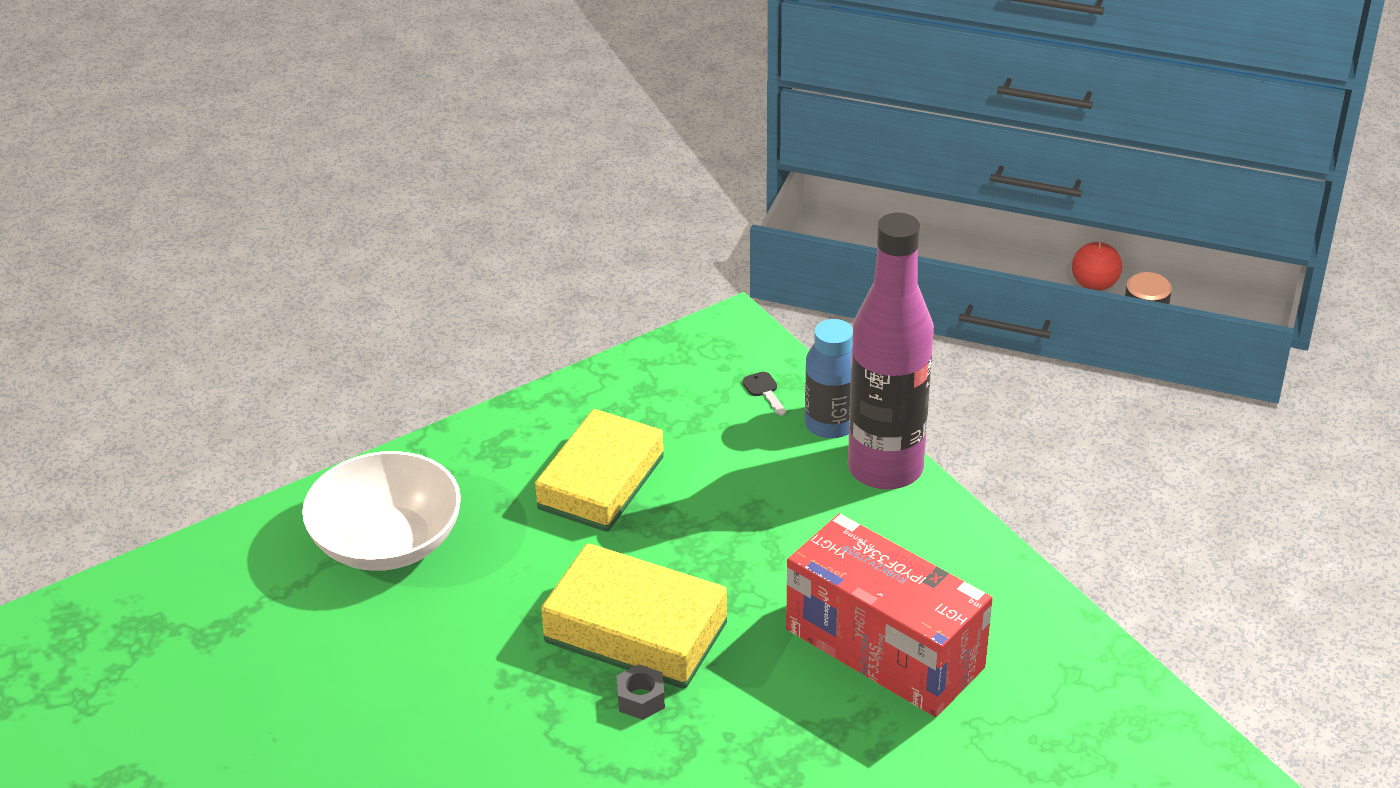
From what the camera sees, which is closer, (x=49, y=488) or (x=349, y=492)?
(x=349, y=492)

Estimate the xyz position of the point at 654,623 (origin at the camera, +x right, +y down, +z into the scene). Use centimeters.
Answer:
(-3.2, 16.1, 149.5)

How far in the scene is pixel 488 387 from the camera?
126.13 inches

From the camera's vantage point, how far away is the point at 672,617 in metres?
1.499

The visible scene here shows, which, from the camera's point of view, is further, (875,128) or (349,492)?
(875,128)

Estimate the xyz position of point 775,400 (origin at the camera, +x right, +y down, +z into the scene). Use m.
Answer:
(0.061, 0.005, 1.728)

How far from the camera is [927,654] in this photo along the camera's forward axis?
4.722ft

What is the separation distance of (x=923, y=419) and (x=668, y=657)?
0.949ft

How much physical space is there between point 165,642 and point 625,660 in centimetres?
33.6

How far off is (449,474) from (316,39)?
2532 mm

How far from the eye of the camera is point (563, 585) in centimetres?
152.4

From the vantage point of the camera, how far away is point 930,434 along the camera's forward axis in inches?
122.31

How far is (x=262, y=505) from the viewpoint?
64.81 inches

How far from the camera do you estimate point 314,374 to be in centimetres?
323.4

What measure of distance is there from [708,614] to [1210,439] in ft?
5.748

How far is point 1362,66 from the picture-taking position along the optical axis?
291.6 centimetres

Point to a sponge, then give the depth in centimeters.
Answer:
(599, 470), 162.7 centimeters

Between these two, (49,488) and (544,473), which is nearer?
(544,473)
